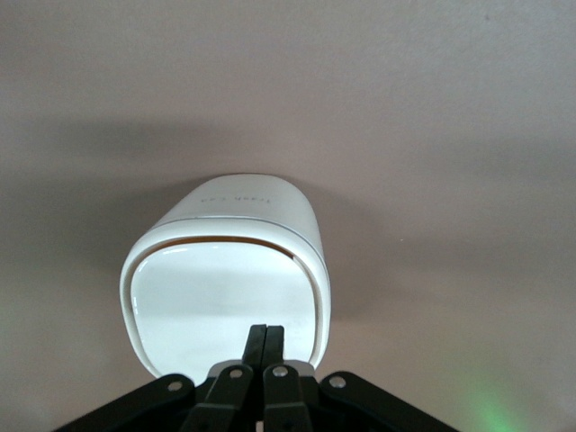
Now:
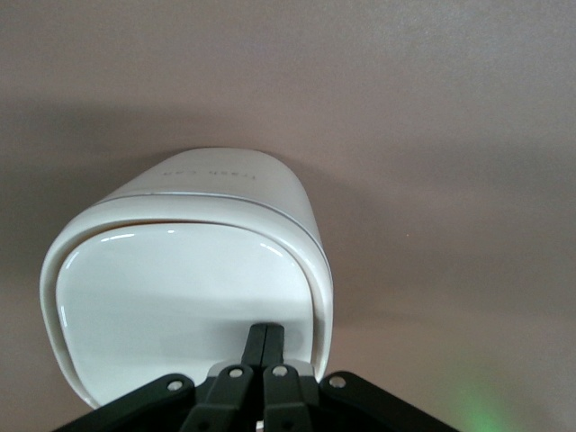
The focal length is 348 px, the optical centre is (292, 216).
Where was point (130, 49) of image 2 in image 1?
[169, 100]
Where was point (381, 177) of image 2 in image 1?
[376, 192]
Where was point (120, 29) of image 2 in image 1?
[161, 85]
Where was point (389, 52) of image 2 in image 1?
[376, 91]
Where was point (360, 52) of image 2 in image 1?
[352, 92]
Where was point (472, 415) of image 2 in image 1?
[474, 401]
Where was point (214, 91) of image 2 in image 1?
[236, 128]
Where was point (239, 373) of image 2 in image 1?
on the gripper
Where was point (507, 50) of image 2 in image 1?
[476, 84]
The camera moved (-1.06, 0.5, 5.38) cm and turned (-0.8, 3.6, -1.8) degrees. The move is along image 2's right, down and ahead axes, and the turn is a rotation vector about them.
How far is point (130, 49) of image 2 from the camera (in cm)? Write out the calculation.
Match in image 1: (169, 100)
Lens distortion: small
With the camera's turn undone = (169, 100) rotated by (0.8, -3.6, 1.8) degrees = (147, 87)
Shift in y = 87 − 49 = 38 px
Pixels from centre = 87 − 216 = -129 px
Depth = (focal length × move down − pixels from centre × move ahead) ÷ shift = (348 × 0.5 − (-129) × 5.38) ÷ 38 = (174 − (-694.02)) ÷ 38 = 868.02 ÷ 38 = 22.8 cm
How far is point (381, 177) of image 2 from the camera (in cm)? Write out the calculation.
Match in image 1: (376, 192)
Lens distortion: small
With the camera's turn undone = (376, 192) rotated by (0.8, -3.6, 1.8) degrees = (354, 190)
Shift in x = 354 − 381 = -27 px
Pixels from centre = 354 − 292 = 62 px
Depth = (focal length × move right − pixels from centre × move ahead) ÷ shift = (348 × (-1.06) − 62 × 5.38) ÷ (-27) = (-368.88 − 333.56) ÷ (-27) = -702.44 ÷ (-27) = 26.0 cm
